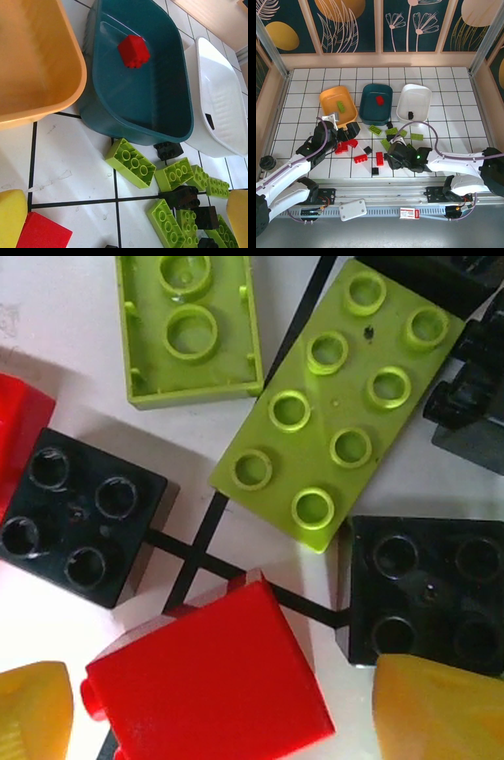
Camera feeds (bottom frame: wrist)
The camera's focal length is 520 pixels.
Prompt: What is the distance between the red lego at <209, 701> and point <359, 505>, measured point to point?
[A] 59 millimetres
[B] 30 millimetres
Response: [A]

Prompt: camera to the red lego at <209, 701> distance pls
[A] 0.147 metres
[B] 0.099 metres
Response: [B]

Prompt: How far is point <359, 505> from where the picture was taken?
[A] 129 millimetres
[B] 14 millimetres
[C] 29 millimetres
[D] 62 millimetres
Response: [A]

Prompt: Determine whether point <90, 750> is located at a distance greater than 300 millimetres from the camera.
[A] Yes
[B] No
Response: [B]

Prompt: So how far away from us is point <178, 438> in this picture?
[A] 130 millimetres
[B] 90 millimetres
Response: [A]

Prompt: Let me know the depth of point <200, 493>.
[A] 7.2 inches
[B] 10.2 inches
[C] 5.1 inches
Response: [C]

